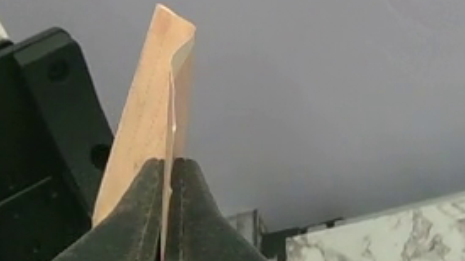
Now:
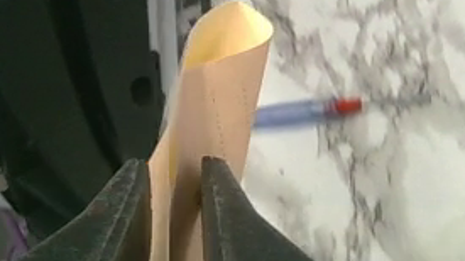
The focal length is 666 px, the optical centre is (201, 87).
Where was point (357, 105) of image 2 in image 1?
out of view
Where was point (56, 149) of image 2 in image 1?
moved
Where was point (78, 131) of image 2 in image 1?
moved
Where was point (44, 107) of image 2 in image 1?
moved
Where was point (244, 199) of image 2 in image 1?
on the gripper
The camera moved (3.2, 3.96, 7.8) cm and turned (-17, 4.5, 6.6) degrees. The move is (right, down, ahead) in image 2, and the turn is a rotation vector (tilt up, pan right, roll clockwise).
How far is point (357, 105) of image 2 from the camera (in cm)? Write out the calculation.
In image 1: out of view, so can't triangulate
Depth by eye ≈ 46.8 cm
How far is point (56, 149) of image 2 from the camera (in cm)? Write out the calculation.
In image 1: it moved, so can't triangulate
Depth by eye ≈ 18.7 cm
